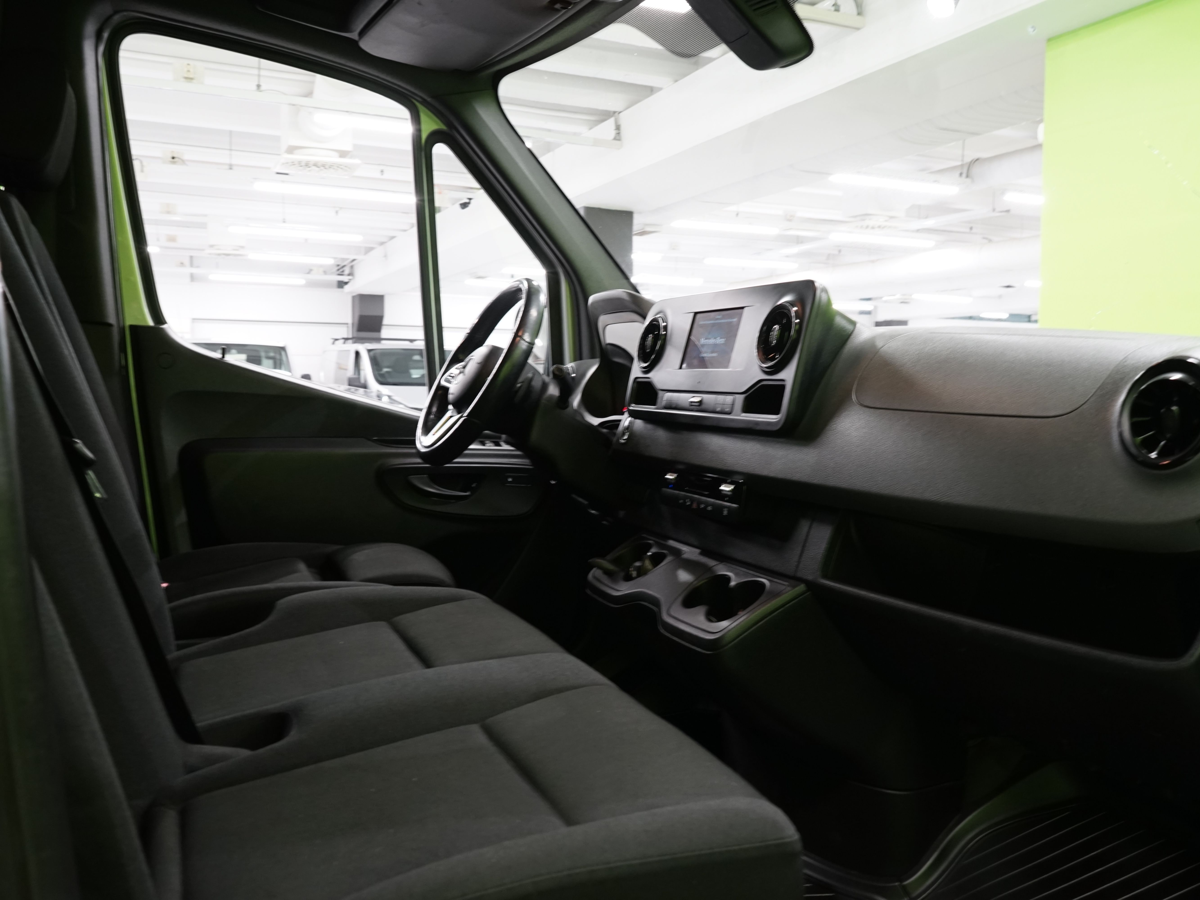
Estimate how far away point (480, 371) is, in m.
1.89
